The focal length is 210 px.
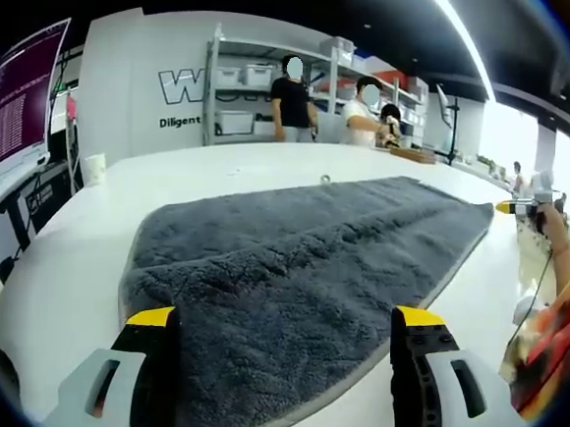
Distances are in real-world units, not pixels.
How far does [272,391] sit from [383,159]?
105.2cm

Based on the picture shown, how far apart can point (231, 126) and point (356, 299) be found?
243.4 cm

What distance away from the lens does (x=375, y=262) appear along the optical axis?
196 mm

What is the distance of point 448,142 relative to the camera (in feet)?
5.322

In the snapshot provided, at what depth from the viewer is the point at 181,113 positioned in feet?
7.125

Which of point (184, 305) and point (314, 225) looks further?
point (314, 225)

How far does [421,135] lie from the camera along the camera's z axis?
4.058 meters

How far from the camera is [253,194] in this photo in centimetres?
34.8

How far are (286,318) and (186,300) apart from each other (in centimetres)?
7.5

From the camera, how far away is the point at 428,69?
2.987m

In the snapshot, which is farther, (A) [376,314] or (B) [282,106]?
(B) [282,106]

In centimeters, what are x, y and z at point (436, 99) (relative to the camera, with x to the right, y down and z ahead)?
(403.8, -307.5, 381.3)

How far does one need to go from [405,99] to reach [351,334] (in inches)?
193.78

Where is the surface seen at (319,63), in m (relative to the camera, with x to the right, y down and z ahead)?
(0.499, -2.161, 2.392)

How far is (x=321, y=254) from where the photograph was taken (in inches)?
7.92

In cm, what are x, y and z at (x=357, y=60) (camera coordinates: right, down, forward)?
(111.4, -238.1, 243.7)

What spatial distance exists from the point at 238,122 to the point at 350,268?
2413 mm

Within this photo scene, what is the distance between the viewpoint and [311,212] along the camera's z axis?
295mm

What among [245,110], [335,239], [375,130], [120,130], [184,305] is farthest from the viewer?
[245,110]

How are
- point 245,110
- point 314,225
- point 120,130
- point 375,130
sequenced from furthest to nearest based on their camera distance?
point 245,110
point 120,130
point 375,130
point 314,225

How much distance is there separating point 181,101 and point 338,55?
219.2 centimetres

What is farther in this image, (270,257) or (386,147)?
(386,147)

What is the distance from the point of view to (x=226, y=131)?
221.6cm
